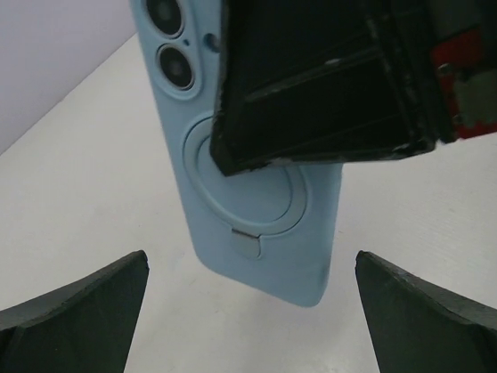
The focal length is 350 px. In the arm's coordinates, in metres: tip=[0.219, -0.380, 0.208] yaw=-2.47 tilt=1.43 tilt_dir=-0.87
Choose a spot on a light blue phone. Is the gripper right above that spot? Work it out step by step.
Light blue phone: at (262, 224)
Going straight down, the gripper lands at: (258, 271)
Error right in the picture ≈ 0.007 m
Error up in the picture ≈ 0.009 m
Picture right, in the arm's axes = (cos(yaw), sin(yaw)) = (cos(-2.47), sin(-2.47)) = (-0.783, -0.622)
Picture up, in the arm's axes = (-sin(yaw), cos(yaw)) = (0.622, -0.783)
Move = error right × picture right + error up × picture up = 0.007 × (-0.783, -0.622) + 0.009 × (0.622, -0.783) = (0.000, -0.011) m
New position = tip + move = (0.219, -0.380) + (0.000, -0.011) = (0.219, -0.391) m
Length of the move = √(0.000² + (-0.011)²) = 0.011 m
Lined up (within 0.02 m)? 0.011 < 0.02, so yes
